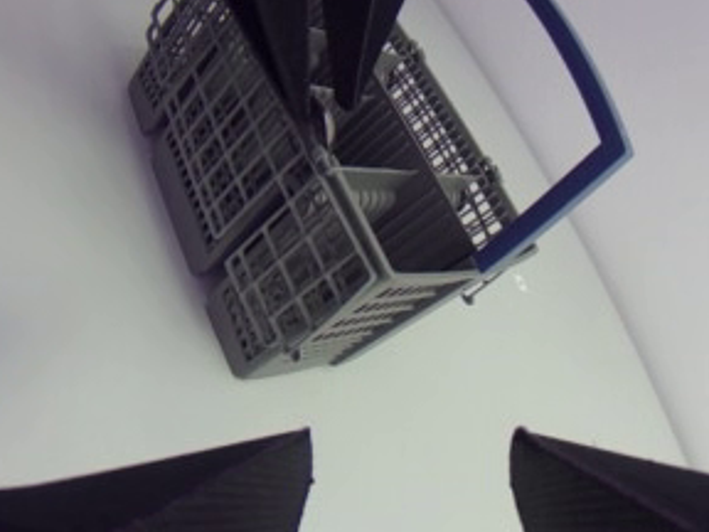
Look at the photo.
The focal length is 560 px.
Prompt: Could you tell me how far apart the grey basket seen at x=291, y=274 and the spot at pixel x=606, y=35 really are?
A: 1.391 meters B: 0.744 meters
Response: B: 0.744 meters

Prompt: Please compute the straight-line distance between the spot at pixel x=390, y=429 and the spot at pixel x=624, y=363.
A: 1.234 meters B: 0.279 meters C: 0.752 meters D: 0.458 meters
Response: D: 0.458 meters

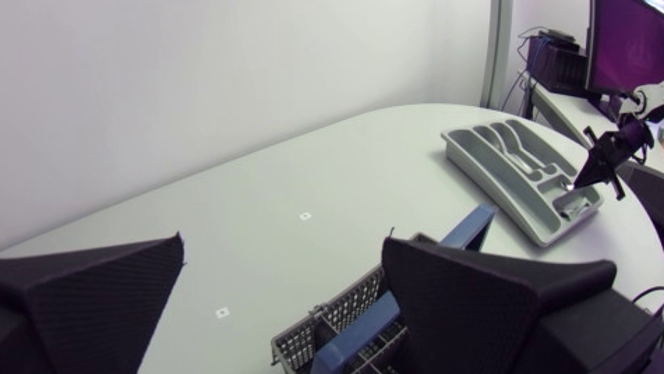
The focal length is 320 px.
Prompt: Could you tell me how far apart the spot at pixel x=244, y=371 and the spot at pixel x=29, y=129 really are?
A: 2.069 meters B: 0.592 meters C: 0.317 meters D: 1.107 meters
Response: B: 0.592 meters

Prompt: Please compute the straight-line distance between the spot at pixel x=276, y=85 and the spot at pixel x=511, y=9.
A: 0.760 meters B: 1.470 meters
Response: A: 0.760 meters

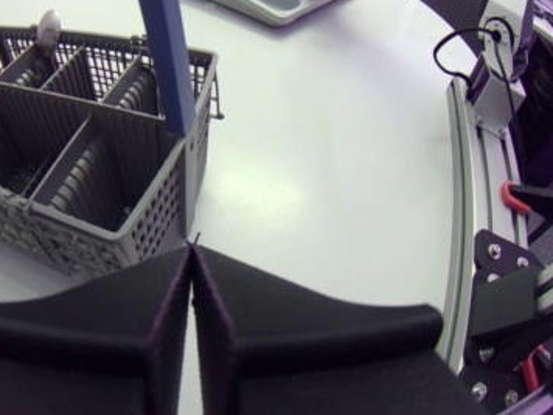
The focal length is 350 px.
Prompt: Could you tell me how far apart the spot at pixel x=274, y=257 and the basket seen at x=52, y=140 really are?
A: 0.127 meters B: 0.055 meters C: 0.084 meters D: 0.192 meters
Response: D: 0.192 meters

Prompt: Please compute the straight-line distance between the spot at pixel x=314, y=108 and the spot at pixel x=271, y=215.
A: 0.108 meters B: 0.152 meters
Response: B: 0.152 meters

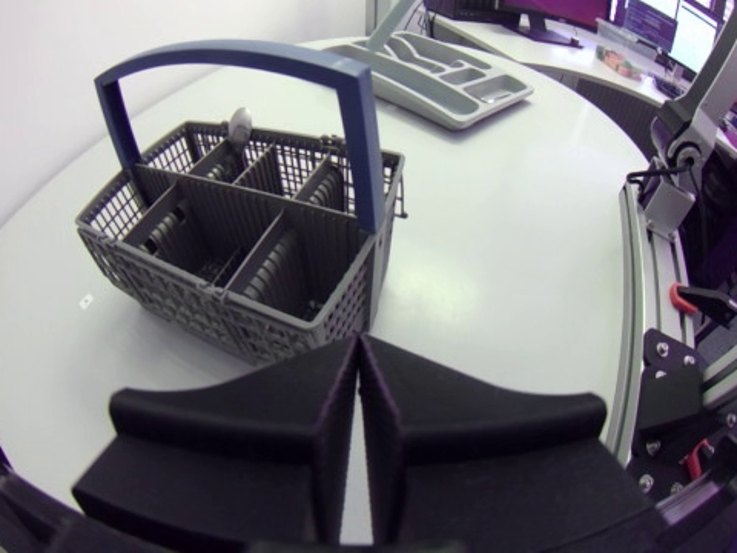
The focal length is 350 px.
Prompt: Could you tell me how far apart the spot at pixel x=89, y=123 and the basket seen at x=241, y=231 really are?
A: 1.201 meters B: 2.536 meters C: 0.568 meters
Response: C: 0.568 meters

Prompt: Please compute the straight-line distance between the spot at pixel x=60, y=217 and the spot at pixel x=257, y=307.
A: 0.468 meters B: 0.928 meters C: 1.839 meters
Response: A: 0.468 meters

